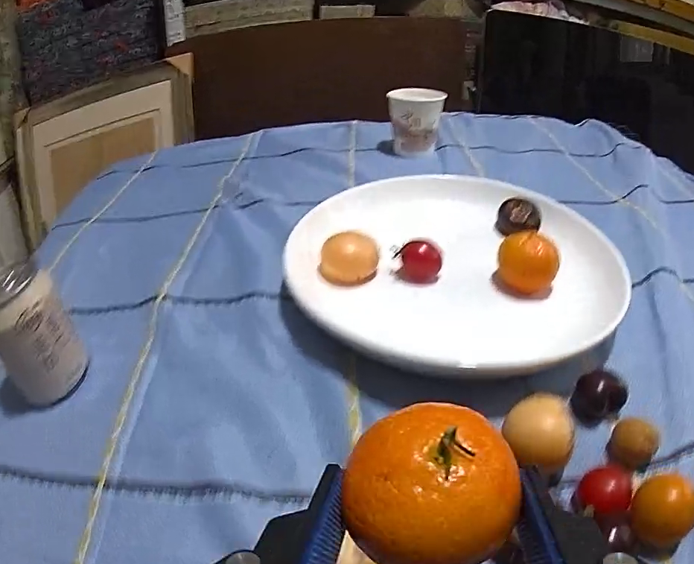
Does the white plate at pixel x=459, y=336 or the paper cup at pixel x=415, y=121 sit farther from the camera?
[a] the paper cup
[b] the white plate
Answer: [a]
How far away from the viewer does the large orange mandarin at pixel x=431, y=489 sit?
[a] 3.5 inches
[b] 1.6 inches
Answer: [a]
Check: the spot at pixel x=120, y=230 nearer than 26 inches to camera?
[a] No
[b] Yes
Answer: [b]
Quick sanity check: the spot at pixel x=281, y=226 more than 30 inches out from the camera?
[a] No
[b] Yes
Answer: [a]
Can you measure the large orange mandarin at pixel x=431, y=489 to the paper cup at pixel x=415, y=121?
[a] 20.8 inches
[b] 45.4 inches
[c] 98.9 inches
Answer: [a]
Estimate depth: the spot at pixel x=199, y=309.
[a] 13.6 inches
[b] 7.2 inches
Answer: [a]
